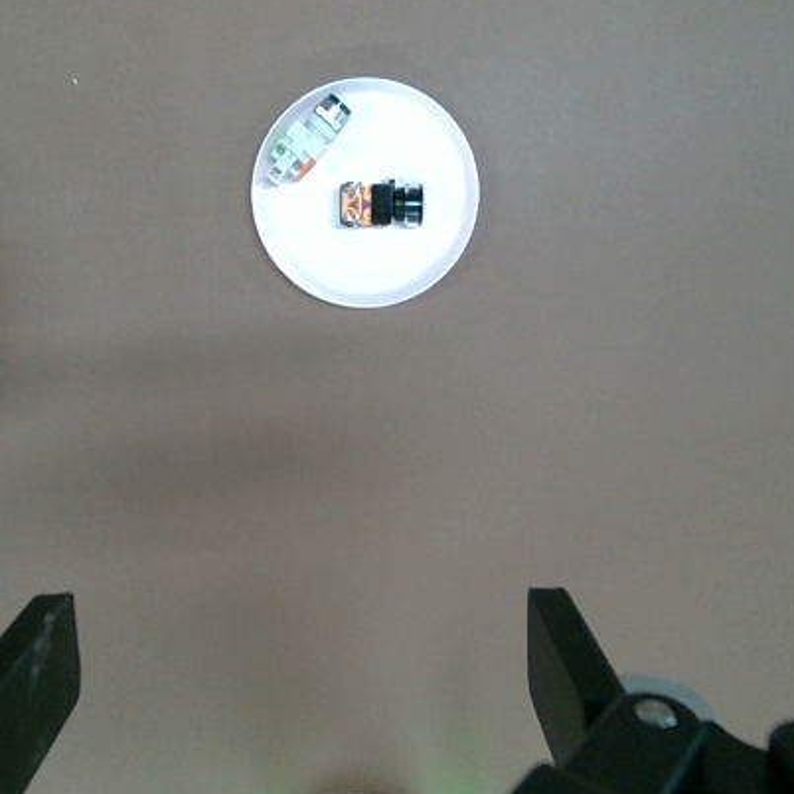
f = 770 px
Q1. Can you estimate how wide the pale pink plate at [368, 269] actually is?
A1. I'd say 18.5 cm.

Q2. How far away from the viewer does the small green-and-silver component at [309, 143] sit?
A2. It's about 59.8 cm away.

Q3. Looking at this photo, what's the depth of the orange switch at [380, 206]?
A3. 61.7 cm or so.

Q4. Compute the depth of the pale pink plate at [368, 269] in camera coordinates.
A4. 64.3 cm or so.

